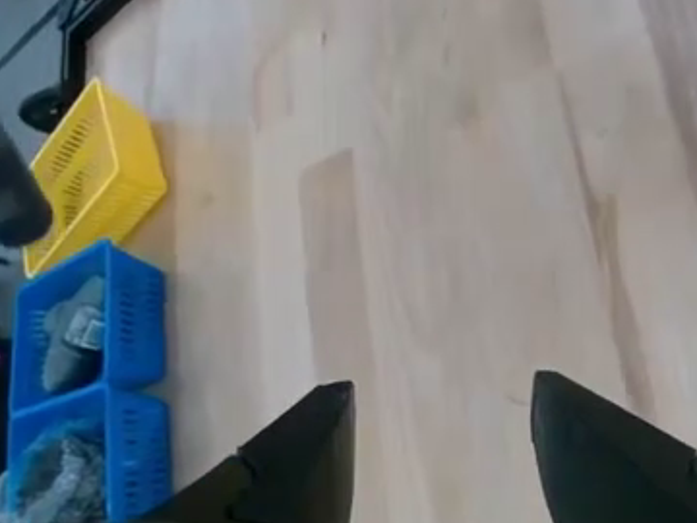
> distance from camera to the point at (479, 103) in inches? No need to be exact. Spell it out.
Fourteen inches
> Of the point at (113, 489) and the point at (686, 417), which lies nearer to the camera?
The point at (686, 417)
> Is the point at (355, 508) nearer than 6 inches to the camera or not? (yes/no)
No
> Of the point at (597, 303) and the point at (378, 500), which has the smaller depth?
The point at (597, 303)
